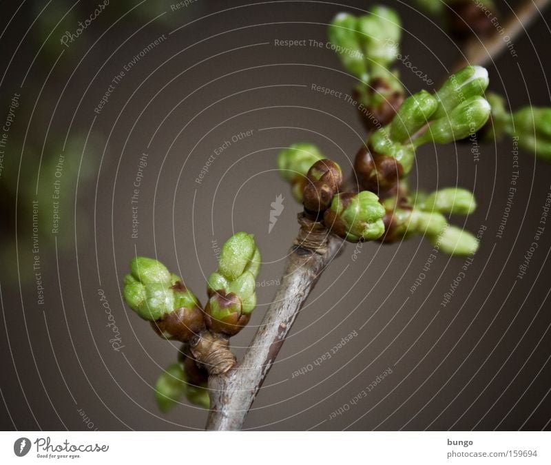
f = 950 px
> For a two-finger grasp, how wide is the unopened flower bud at pixel (x=233, y=286)?
6 mm
> What is the longest dimension of the swelling bud at pixel (x=162, y=300)?
11 mm
> Work out how long the unopened flower bud at pixel (x=233, y=286) is.
12 mm
> gripper aperture needed for the swelling bud at pixel (x=162, y=300)?
6 mm
> distance camera the unopened flower bud at pixel (x=233, y=286)
113 mm
